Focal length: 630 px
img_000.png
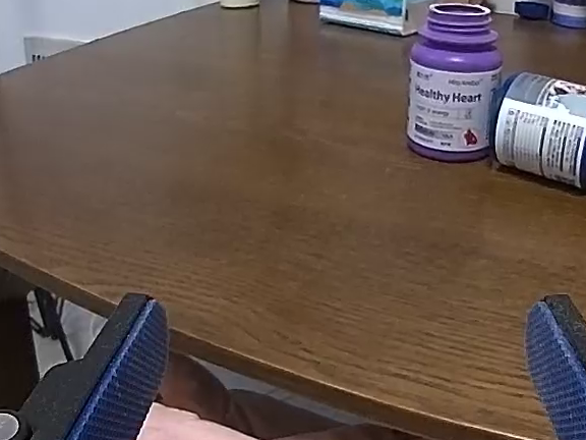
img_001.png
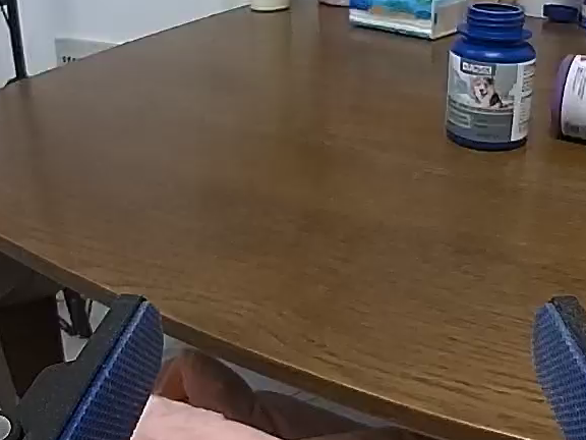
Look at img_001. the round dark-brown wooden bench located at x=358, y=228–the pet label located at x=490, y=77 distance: 152 mm
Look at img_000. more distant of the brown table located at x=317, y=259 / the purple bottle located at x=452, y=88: the purple bottle
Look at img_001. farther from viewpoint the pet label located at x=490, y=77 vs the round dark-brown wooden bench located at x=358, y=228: the pet label
